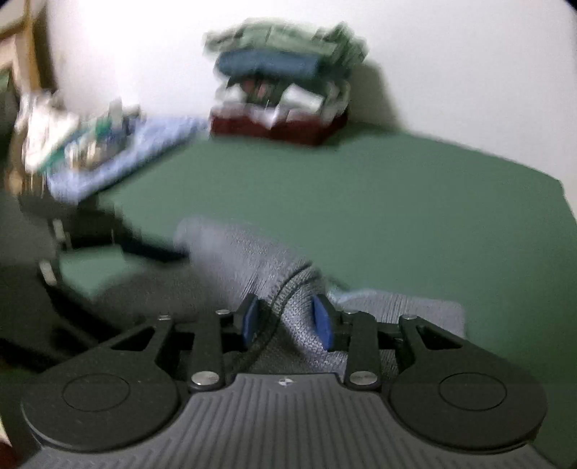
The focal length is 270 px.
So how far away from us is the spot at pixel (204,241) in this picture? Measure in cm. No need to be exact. 19 centimetres.
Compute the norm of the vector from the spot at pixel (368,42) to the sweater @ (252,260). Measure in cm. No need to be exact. 53 centimetres.
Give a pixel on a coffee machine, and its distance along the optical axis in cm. Coffee machine not found.
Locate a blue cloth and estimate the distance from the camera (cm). (118,164), 53 centimetres
